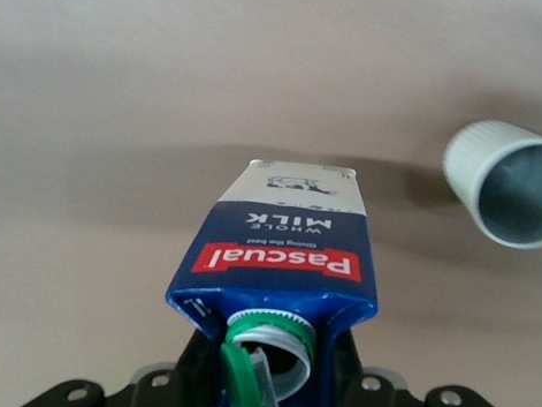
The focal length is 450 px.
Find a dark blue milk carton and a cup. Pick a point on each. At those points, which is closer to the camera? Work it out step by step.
Dark blue milk carton: at (274, 279), depth ≈ 14.5 cm
Cup: at (527, 188), depth ≈ 38.5 cm
Depths: 14.5 < 38.5
Closer to the camera: dark blue milk carton
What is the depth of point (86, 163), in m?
0.428
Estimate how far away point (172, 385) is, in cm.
11.4
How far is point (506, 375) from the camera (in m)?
0.475
